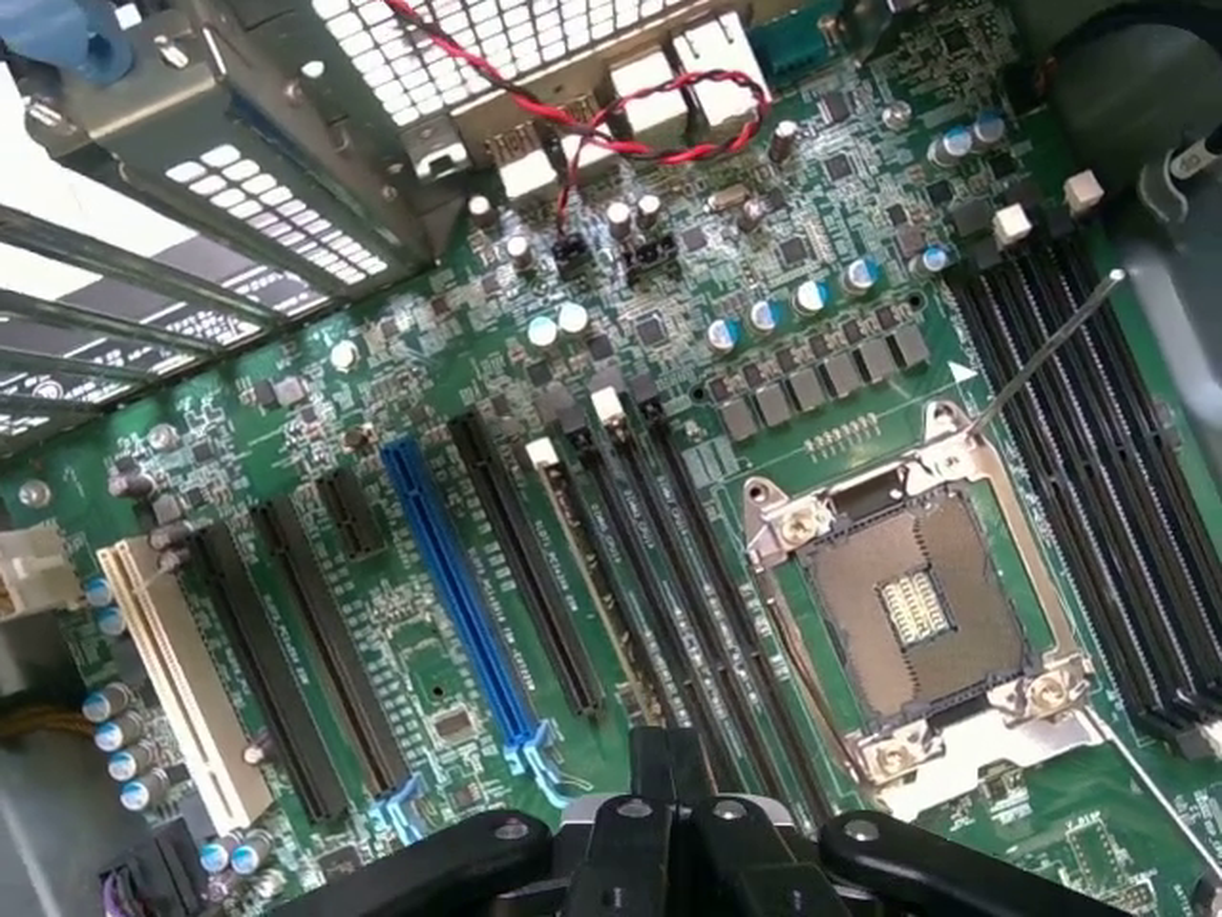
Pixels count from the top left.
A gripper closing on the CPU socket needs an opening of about 78 millimeters.
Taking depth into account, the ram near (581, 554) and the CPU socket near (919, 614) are 98 millimeters apart.
